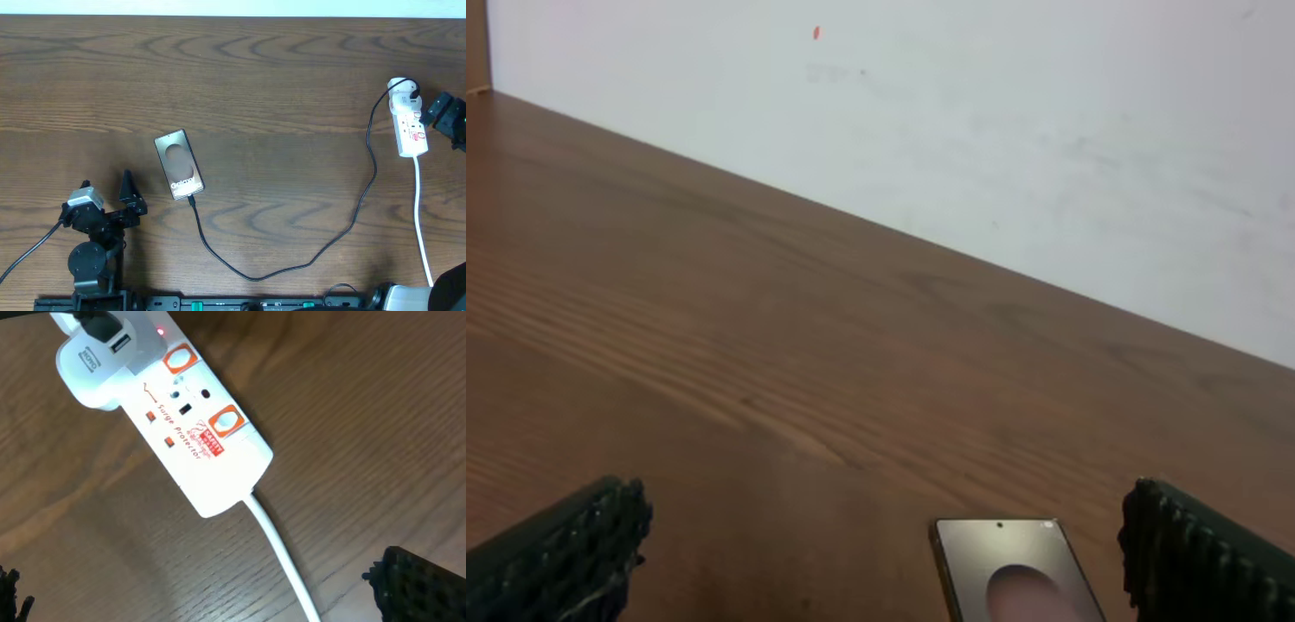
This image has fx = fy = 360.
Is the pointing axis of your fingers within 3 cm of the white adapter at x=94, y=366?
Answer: No
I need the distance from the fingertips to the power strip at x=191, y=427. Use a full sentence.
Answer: Distance from the claw tips to the power strip at x=191, y=427 is estimated at 16.3 cm.
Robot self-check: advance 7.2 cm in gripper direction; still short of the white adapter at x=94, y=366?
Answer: Yes
